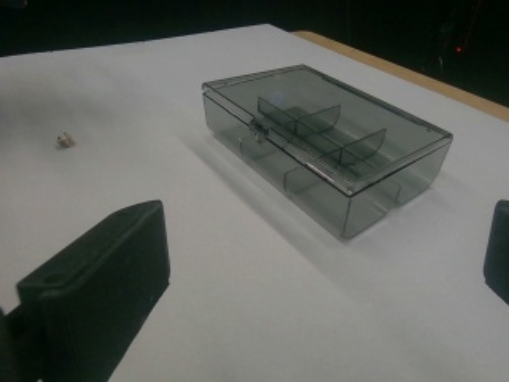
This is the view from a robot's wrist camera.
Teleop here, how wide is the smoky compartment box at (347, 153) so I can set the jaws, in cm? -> 20.0 cm, roughly.
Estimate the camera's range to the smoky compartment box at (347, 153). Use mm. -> Looks like 285 mm.
